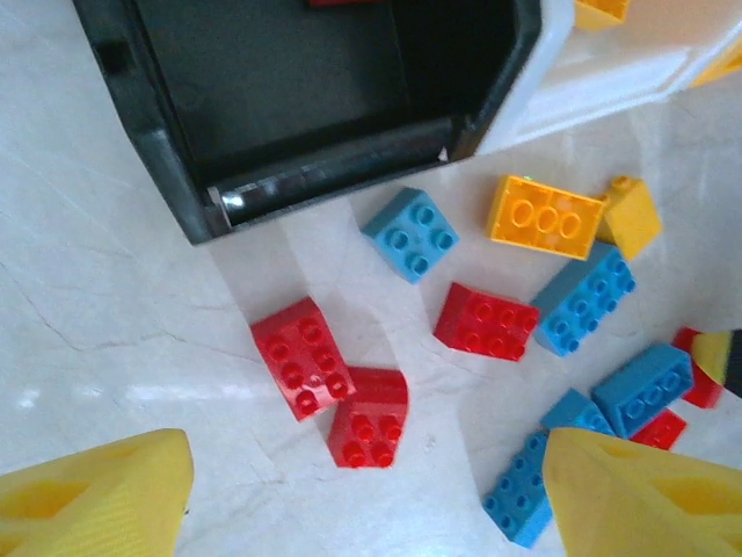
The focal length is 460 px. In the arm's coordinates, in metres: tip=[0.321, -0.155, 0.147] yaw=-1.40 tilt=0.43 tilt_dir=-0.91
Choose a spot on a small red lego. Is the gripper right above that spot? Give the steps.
Small red lego: at (366, 429)
Going straight down, the gripper lands at: (260, 291)
Gap right in the picture: about 0.043 m
Gap up in the picture: about -0.071 m
Picture right, in the arm's axes = (cos(yaw), sin(yaw)) = (cos(-1.40), sin(-1.40)) = (0.170, -0.985)
Picture up, in the arm's axes = (-sin(yaw), cos(yaw)) = (0.985, 0.170)
Move = gap right * picture right + gap up * picture up = 0.043 * (0.170, -0.985) + (-0.071) * (0.985, 0.170) = (-0.063, -0.054) m
Target = tip + move = (0.321, -0.155) + (-0.063, -0.054) = (0.258, -0.209) m
Length of the move = sqrt((-0.063)^2 + (-0.054)^2) = 0.083 m
Lined up (within 0.02 m)? 0.083 >= 0.02, so no
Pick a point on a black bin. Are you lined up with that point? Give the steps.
Black bin: at (261, 109)
Going straight down, the gripper lands at: (260, 291)
Gap right in the picture: about 0.004 m
Gap up in the picture: about 0.077 m
Picture right, in the arm's axes = (cos(yaw), sin(yaw)) = (cos(-1.40), sin(-1.40)) = (0.170, -0.985)
Picture up, in the arm's axes = (-sin(yaw), cos(yaw)) = (0.985, 0.170)
Move = gap right * picture right + gap up * picture up = 0.004 * (0.170, -0.985) + 0.077 * (0.985, 0.170) = (0.077, 0.009) m
Target = tip + move = (0.321, -0.155) + (0.077, 0.009) = (0.398, -0.146) m
Length of the move = sqrt(0.077^2 + 0.009^2) = 0.078 m
Lined up (within 0.02 m)? 0.078 >= 0.02, so no
